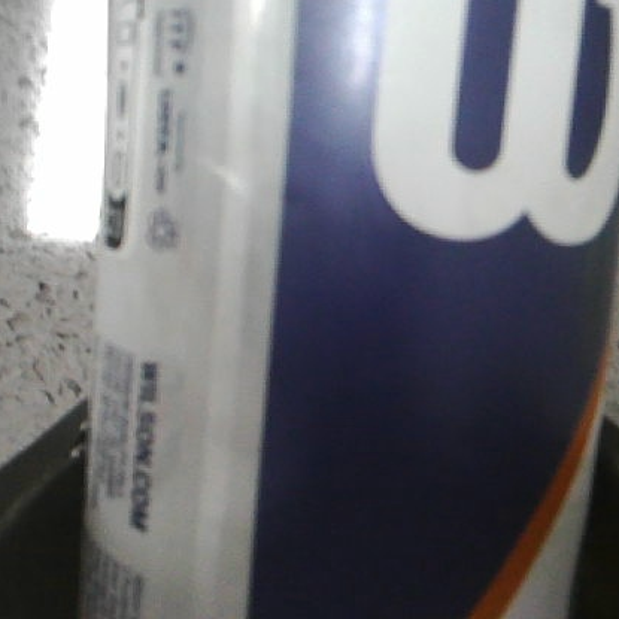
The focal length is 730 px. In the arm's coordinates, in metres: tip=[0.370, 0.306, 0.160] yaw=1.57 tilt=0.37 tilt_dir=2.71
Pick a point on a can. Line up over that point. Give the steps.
Can: at (372, 100)
Where the gripper would land: (345, 445)
Error right in the image ≈ -0.004 m
Error up in the image ≈ 0.046 m
Image right, in the arm's axes = (cos(yaw), sin(yaw)) = (cos(1.57), sin(1.57)) = (0.001, 1.000)
Image up, in the arm's axes = (-sin(yaw), cos(yaw)) = (-1.000, 0.001)
Move = error right × image right + error up × image up = -0.004 × (0.001, 1.000) + 0.046 × (-1.000, 0.001) = (-0.046, -0.004) m
Target = tip + move = (0.370, 0.306) + (-0.046, -0.004) = (0.324, 0.302) m
Length of the move = √((-0.046)² + (-0.004)²) = 0.046 m
Already lined up (within 0.02 m)? 0.046 ≥ 0.02, so no
